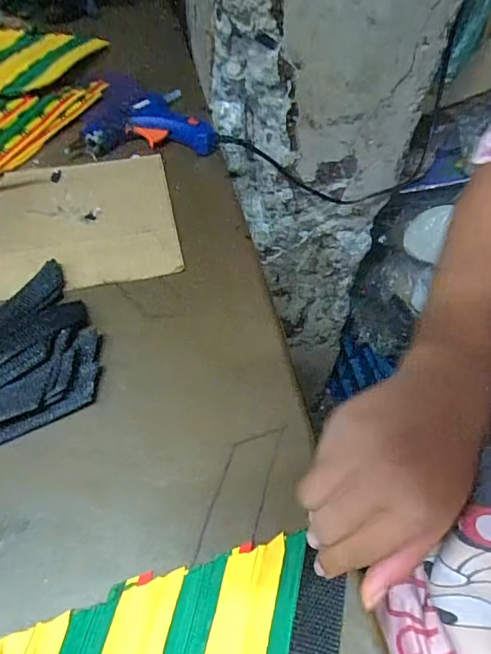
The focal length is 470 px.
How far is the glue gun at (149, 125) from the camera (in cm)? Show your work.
Edges: (81, 134), (217, 133)
Physical size ≈ 13.9 cm
Size in the image = √((217 − 81)² + (134 − 133)²) = 136 px
Depth = focal length × physical size ÷ size in the image = 470 × 13.9 ÷ 136 = 48.0 cm
